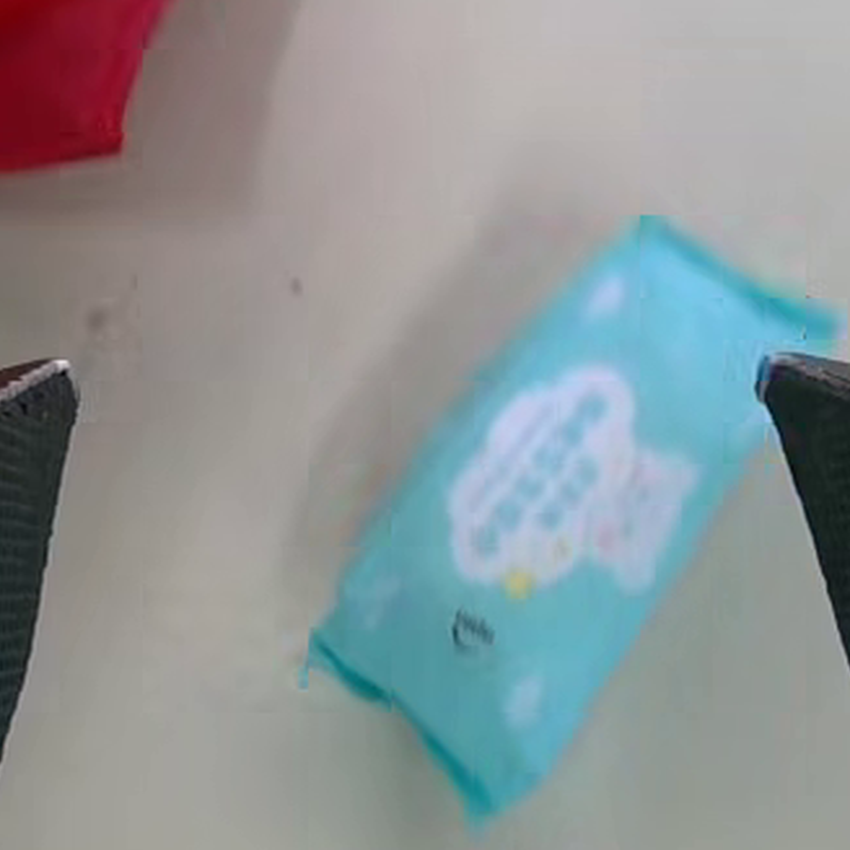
Query: How wide do my fingers need to spread to hold the teal packet? Say it as you would aloud.
Result: Five centimetres.
Query: Estimate depth: the teal packet. Say it as you would aloud.
Result: Sixteen centimetres.
